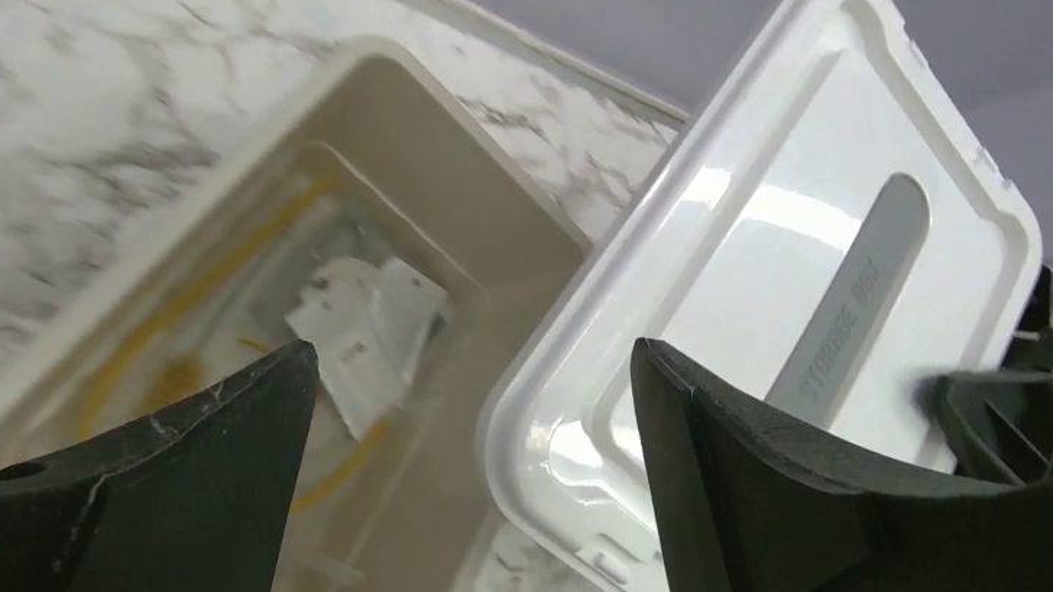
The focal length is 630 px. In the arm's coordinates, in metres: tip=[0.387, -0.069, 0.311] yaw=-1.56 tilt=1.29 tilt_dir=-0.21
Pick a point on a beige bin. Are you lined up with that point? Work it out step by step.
Beige bin: at (385, 547)
Spot straight below the gripper: (187, 440)
Error right in the image ≈ 0.117 m
Error up in the image ≈ -0.061 m
Image right, in the arm's axes = (cos(yaw), sin(yaw)) = (cos(-1.56), sin(-1.56)) = (0.011, -1.000)
Image up, in the arm's axes = (-sin(yaw), cos(yaw)) = (1.000, 0.011)
Move = error right × image right + error up × image up = 0.117 × (0.011, -1.000) + (-0.061) × (1.000, 0.011) = (-0.060, -0.118) m
Goal = tip + move = (0.387, -0.069) + (-0.060, -0.118) = (0.327, -0.187) m
Length of the move = √((-0.060)² + (-0.118)²) = 0.132 m
Lined up (within 0.02 m)? 0.132 ≥ 0.02, so no
